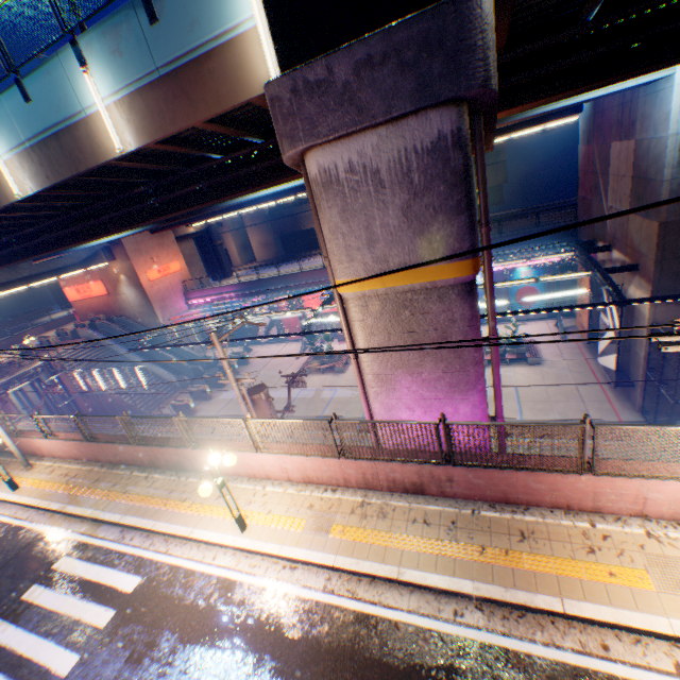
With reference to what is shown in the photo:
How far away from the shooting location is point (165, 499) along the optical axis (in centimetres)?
1021

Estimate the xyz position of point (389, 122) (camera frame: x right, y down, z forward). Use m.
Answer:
(0.92, -4.05, 6.34)

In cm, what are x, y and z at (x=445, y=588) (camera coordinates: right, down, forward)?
(195, 457, 627)

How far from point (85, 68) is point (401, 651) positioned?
14461 mm

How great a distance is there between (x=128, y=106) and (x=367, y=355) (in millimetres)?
8817

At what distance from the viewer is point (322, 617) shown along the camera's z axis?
6504 mm

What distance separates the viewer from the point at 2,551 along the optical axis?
1020 centimetres

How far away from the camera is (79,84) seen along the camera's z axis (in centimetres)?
879

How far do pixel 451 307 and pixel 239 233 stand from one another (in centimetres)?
5767

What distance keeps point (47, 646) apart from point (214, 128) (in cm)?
1262

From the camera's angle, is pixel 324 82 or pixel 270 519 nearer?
pixel 324 82

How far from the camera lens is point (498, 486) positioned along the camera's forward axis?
7.29m

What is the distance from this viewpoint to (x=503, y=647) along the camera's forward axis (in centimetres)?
548

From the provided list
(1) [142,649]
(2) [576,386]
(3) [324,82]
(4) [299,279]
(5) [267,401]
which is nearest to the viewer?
(3) [324,82]

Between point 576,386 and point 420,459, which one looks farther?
point 576,386

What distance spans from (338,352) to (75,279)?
42.6 metres

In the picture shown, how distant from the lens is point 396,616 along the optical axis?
622cm

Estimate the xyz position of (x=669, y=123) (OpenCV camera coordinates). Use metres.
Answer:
(11.51, -7.54, 11.86)

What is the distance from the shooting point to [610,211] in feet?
58.0

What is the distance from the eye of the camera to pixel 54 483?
40.7 feet

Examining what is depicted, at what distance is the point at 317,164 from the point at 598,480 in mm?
8355

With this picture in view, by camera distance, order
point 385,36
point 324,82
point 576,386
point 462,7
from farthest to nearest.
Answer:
point 576,386 → point 324,82 → point 385,36 → point 462,7

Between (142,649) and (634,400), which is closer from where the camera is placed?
(142,649)
